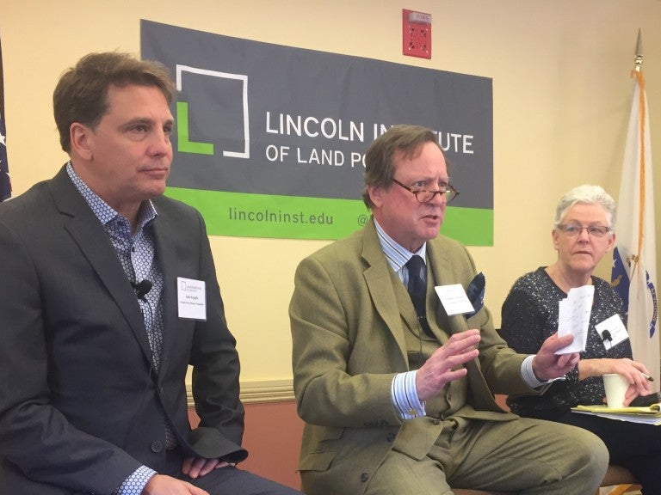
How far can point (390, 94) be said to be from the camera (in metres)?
3.99

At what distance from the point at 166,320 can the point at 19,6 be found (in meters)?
1.88

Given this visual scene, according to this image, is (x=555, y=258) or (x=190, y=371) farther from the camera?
(x=555, y=258)

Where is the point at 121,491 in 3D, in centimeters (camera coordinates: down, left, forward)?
(52, 44, 168)

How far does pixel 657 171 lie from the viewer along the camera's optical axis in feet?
16.0

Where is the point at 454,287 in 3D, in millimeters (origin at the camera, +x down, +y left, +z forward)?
(121, -373, 2316)

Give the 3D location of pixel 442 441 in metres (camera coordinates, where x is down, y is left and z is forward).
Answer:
(0.56, -0.33, 2.22)

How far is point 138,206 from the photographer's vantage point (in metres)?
1.99

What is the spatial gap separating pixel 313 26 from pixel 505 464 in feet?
7.92

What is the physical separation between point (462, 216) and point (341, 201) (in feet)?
2.44

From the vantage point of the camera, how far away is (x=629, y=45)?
4798 mm

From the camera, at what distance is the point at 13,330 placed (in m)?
1.70

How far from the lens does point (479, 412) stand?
2313 millimetres

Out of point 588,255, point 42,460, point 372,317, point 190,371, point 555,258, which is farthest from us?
point 555,258

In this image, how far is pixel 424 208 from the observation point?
2.25 m

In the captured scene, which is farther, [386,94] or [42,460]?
[386,94]

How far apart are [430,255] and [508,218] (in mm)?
2130

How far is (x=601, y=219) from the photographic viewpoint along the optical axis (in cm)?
285

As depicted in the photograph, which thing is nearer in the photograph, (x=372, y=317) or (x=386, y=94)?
(x=372, y=317)

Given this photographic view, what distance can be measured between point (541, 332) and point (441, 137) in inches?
66.1

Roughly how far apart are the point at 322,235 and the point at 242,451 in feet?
6.20

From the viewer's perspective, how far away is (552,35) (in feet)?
15.0

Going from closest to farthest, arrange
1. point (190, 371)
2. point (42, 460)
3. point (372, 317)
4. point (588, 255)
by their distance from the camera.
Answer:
1. point (42, 460)
2. point (372, 317)
3. point (588, 255)
4. point (190, 371)
